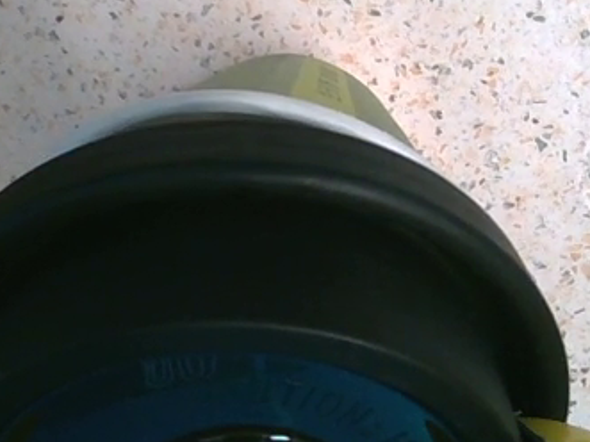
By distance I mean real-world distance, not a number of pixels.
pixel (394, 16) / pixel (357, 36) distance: 1.1 centimeters.
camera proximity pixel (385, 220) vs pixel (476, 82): Pixel (385, 220).
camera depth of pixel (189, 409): 7.3 centimeters.
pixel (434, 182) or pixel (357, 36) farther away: Pixel (357, 36).
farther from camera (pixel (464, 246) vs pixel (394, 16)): Pixel (394, 16).
